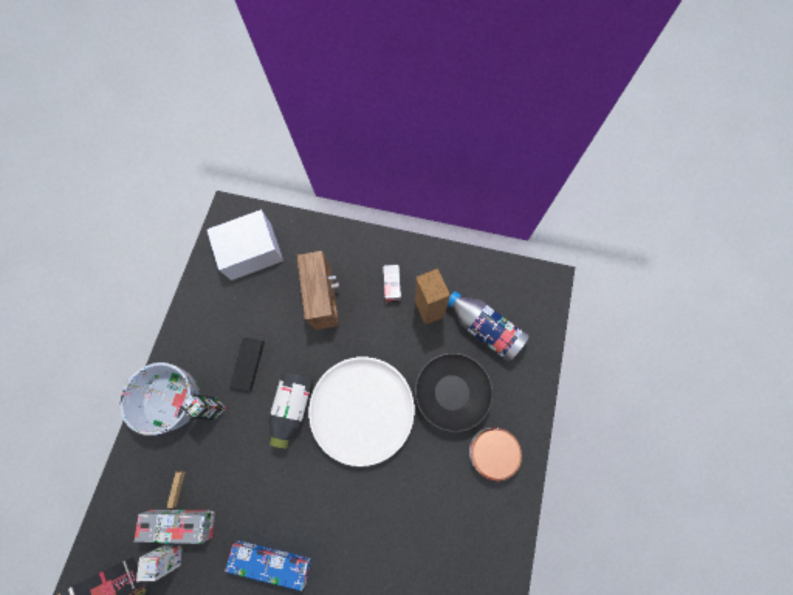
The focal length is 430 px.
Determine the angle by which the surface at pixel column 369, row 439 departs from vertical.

90°

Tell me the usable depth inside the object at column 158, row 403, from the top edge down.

49 mm

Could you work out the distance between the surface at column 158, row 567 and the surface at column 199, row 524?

75 mm

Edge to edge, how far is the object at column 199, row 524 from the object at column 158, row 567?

12 mm

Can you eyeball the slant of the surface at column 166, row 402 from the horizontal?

0°

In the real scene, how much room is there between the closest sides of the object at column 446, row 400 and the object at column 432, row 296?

68 mm

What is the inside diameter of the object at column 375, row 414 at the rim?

181 mm

